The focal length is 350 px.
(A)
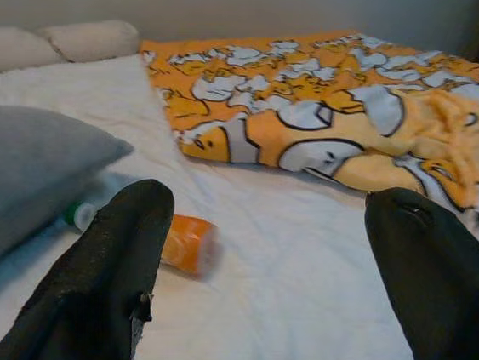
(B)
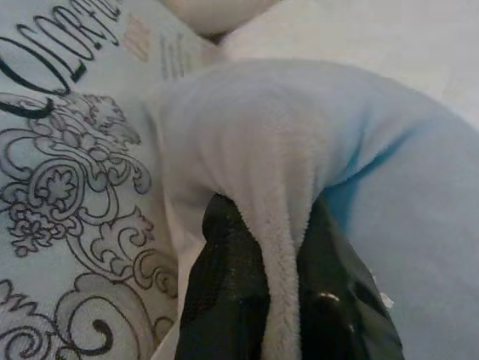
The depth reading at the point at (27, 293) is 0.142 m.
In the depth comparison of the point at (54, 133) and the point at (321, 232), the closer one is the point at (321, 232).
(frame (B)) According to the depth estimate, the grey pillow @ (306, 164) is 0.072 m from the camera.
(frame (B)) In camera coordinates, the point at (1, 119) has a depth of 0.190 m.
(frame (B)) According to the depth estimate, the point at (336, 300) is 0.057 m from the camera.
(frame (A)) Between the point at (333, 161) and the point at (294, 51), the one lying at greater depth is the point at (294, 51).
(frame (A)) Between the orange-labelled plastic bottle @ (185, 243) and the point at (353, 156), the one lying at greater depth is the point at (353, 156).
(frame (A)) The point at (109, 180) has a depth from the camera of 0.517 m.
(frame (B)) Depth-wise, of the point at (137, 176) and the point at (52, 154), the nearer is the point at (52, 154).
